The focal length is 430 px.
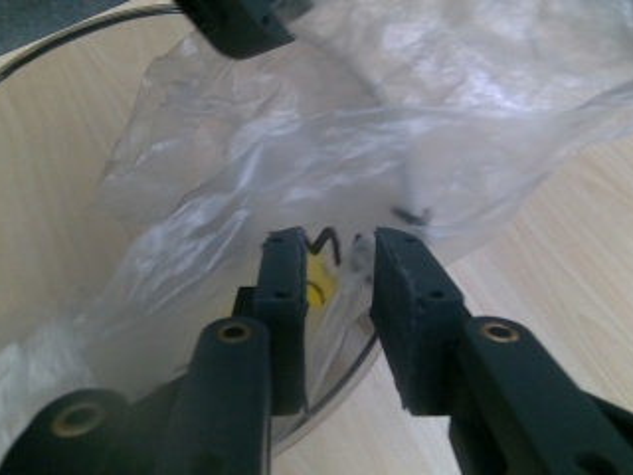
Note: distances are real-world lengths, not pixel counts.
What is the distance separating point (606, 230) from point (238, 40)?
0.276 meters

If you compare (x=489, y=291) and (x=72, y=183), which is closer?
(x=489, y=291)

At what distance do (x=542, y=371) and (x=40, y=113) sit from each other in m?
0.396

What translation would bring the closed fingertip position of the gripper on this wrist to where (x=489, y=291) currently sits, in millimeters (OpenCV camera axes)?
(105, 28, 165)

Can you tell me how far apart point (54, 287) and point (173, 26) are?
0.237 metres

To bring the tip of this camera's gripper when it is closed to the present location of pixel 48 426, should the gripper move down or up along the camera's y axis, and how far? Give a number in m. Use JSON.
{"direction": "down", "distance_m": 0.017}

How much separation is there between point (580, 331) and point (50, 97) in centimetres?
42.5

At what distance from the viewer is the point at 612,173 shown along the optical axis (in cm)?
30.6

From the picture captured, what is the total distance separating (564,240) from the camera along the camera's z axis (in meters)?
0.289

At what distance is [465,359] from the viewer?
2.73 inches

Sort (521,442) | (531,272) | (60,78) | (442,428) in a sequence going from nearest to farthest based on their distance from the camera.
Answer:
1. (521,442)
2. (442,428)
3. (531,272)
4. (60,78)

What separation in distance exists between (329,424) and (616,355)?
0.176 meters

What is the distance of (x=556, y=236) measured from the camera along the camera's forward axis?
0.952 feet

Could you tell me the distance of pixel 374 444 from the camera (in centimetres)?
24.7

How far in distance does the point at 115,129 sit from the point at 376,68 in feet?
0.852

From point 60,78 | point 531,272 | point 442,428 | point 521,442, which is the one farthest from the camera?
point 60,78

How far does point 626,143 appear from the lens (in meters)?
0.314

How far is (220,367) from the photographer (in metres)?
0.059

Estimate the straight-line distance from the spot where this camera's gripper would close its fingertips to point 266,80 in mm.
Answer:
74

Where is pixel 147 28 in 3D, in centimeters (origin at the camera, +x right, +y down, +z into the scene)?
(-14.7, -18.1, 36.5)

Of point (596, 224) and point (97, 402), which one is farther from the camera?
point (596, 224)

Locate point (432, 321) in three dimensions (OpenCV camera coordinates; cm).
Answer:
(2.0, 1.5, 7.5)

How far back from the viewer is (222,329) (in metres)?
0.067

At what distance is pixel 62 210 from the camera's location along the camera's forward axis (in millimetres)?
305

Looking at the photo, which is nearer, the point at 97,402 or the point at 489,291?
the point at 97,402

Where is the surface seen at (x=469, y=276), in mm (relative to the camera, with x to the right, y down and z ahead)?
(99, 25, 281)

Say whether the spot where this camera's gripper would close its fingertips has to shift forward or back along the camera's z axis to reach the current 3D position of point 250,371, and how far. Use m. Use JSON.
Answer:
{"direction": "back", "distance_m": 0.055}
